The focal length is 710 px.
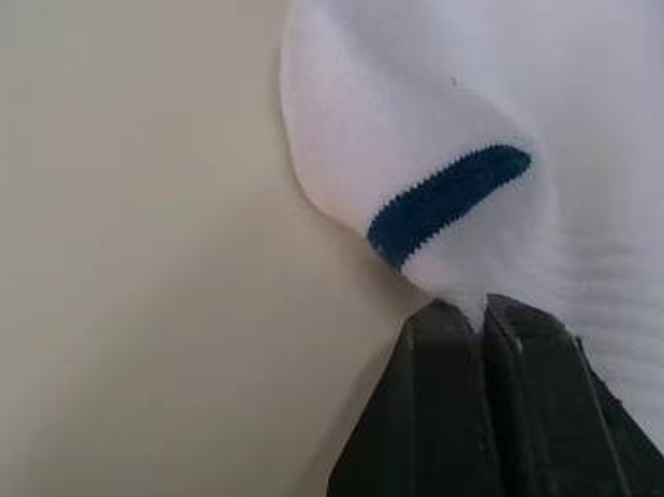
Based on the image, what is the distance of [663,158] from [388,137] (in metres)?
0.044

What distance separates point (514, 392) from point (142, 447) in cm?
4.5

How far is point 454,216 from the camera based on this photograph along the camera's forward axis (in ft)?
0.305

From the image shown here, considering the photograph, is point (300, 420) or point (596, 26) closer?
point (300, 420)

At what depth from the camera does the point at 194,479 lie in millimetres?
85

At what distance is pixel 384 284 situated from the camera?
0.095 meters

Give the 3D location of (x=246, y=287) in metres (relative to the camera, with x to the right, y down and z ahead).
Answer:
(-0.011, 0.005, 0.098)

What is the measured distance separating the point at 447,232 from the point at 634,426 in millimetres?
36

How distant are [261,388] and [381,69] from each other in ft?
0.153

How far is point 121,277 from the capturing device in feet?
0.326

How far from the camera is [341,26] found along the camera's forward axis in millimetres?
106

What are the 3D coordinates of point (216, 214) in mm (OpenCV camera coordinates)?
(-16, -5, 103)

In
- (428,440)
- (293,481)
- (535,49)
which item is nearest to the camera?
(428,440)

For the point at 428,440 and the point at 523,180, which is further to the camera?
the point at 523,180

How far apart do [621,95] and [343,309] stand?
56 mm

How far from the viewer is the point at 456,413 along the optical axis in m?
0.065

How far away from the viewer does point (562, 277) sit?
9.6 cm

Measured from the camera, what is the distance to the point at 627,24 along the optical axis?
0.115m

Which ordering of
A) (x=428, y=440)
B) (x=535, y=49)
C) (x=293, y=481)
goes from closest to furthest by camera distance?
(x=428, y=440), (x=293, y=481), (x=535, y=49)

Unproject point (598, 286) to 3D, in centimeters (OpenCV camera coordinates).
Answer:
(3.7, 0.5, 9.6)

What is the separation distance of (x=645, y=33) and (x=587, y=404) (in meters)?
0.076

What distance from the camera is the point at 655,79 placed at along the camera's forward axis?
0.359 ft

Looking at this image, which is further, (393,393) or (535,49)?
(535,49)
